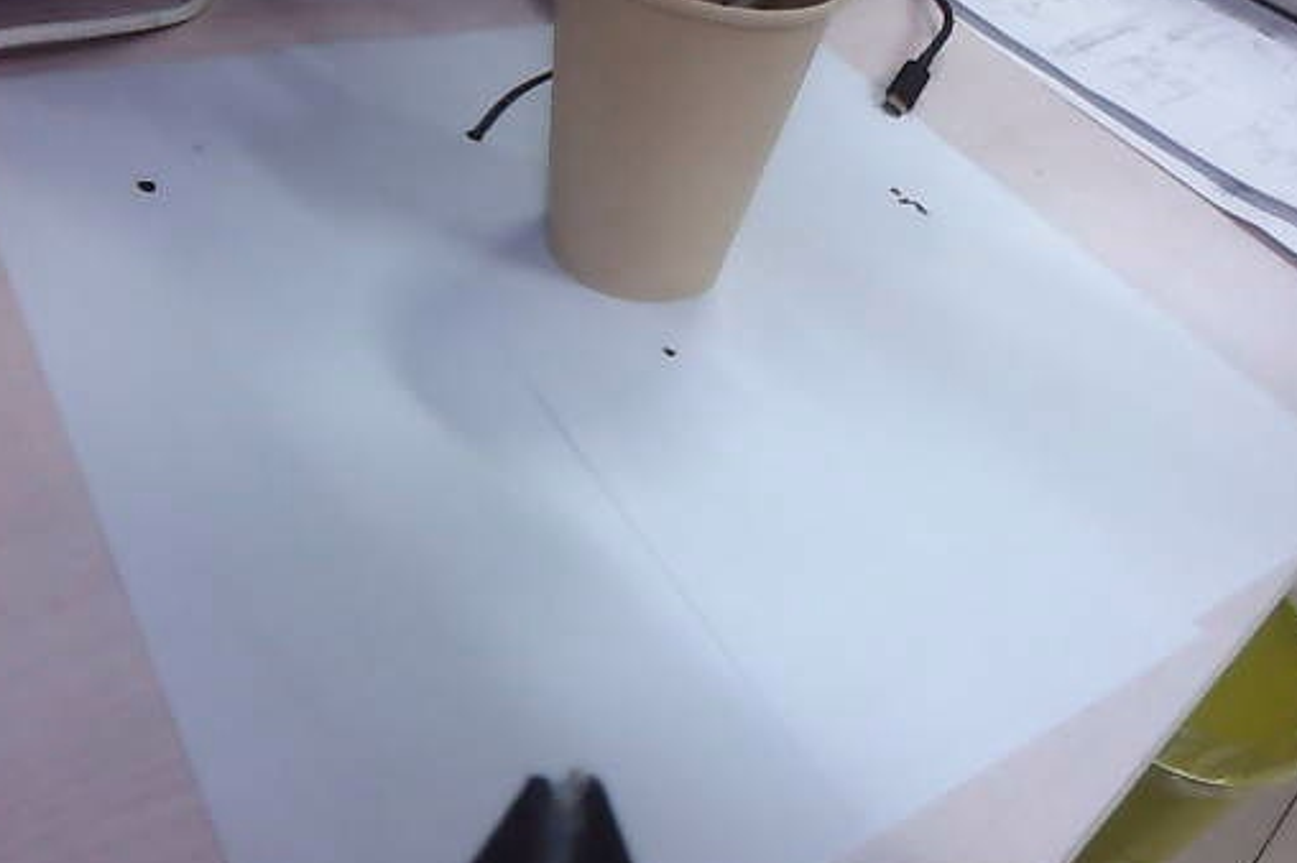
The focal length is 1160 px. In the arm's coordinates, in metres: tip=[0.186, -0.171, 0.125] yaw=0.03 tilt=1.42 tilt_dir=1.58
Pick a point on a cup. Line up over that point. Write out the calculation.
Cup: pixel (677, 85)
Going straight down, the gripper lands: below the image
Gap right in the image: about 0.010 m
Gap up in the image: about 0.199 m
Image right, in the arm's axes = (cos(yaw), sin(yaw)) = (cos(0.03), sin(0.03)) = (1.000, 0.030)
Image up, in the arm's axes = (-sin(yaw), cos(yaw)) = (-0.030, 1.000)
Move = gap right * image right + gap up * image up = 0.010 * (1.000, 0.030) + 0.199 * (-0.030, 1.000) = (0.004, 0.199) m
New position = tip + move = (0.186, -0.171) + (0.004, 0.199) = (0.190, 0.028) m
Distance to move = sqrt(0.004^2 + 0.199^2) = 0.199 m
Lined up before moving (within 0.02 m)? 0.199 >= 0.02, so no
